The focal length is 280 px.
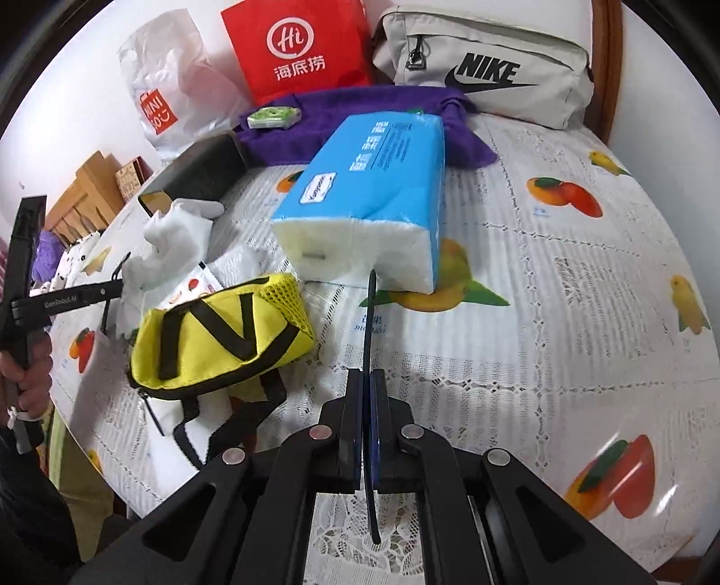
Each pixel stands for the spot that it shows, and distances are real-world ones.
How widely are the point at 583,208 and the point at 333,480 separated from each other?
281mm

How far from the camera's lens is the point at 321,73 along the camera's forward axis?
348 millimetres

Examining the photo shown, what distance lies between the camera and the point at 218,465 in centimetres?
5.9

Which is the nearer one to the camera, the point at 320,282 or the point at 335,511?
the point at 335,511

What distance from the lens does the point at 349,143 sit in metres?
0.170

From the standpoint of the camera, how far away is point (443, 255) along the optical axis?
0.583 ft

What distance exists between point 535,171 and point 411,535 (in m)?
0.315

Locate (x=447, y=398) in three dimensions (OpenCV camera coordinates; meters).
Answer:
(0.041, 0.046, 0.128)

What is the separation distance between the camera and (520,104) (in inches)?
11.13

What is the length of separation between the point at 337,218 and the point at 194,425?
12.2 cm

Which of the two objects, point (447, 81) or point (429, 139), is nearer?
point (429, 139)

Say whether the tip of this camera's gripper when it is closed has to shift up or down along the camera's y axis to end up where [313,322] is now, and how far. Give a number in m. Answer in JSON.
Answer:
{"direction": "up", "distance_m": 0.027}

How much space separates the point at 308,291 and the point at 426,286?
0.248ft

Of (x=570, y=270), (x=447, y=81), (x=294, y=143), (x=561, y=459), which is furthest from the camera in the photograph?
(x=447, y=81)

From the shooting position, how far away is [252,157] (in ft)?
0.944

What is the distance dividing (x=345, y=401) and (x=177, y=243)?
0.221m

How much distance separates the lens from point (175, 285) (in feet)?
0.602

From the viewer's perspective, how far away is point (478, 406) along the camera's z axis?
0.123 metres

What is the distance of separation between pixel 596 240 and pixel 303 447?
0.815 ft

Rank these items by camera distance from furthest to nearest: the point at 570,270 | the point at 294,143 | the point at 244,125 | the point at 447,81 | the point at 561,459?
the point at 244,125
the point at 447,81
the point at 294,143
the point at 570,270
the point at 561,459

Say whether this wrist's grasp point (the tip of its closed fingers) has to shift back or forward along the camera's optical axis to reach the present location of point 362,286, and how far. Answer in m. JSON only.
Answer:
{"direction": "forward", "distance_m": 0.043}

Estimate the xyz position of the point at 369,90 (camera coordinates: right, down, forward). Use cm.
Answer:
(0.5, -34.6, 34.6)

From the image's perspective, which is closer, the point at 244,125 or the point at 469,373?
the point at 469,373

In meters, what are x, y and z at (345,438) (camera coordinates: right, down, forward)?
(-0.006, 0.039, 0.076)

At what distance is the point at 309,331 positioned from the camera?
0.467 ft

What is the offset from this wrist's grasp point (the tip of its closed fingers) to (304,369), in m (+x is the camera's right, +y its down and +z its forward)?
(-0.035, -0.002, 0.019)

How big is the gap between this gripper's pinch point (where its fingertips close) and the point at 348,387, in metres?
0.027
